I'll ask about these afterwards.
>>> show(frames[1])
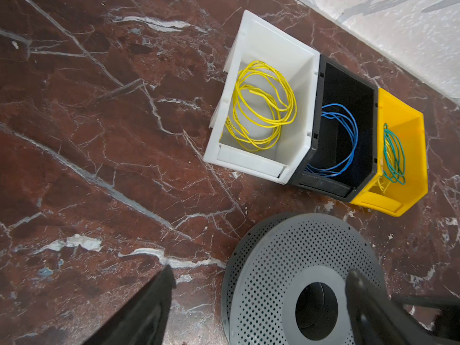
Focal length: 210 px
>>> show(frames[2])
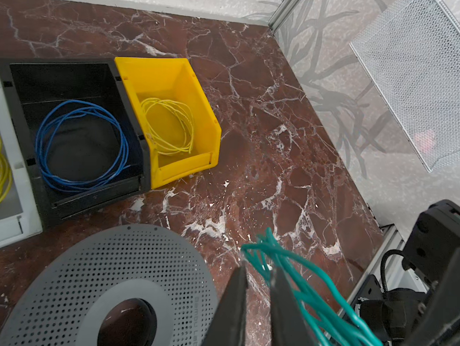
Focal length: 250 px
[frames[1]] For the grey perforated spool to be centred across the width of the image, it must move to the left.
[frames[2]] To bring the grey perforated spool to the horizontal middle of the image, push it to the right.
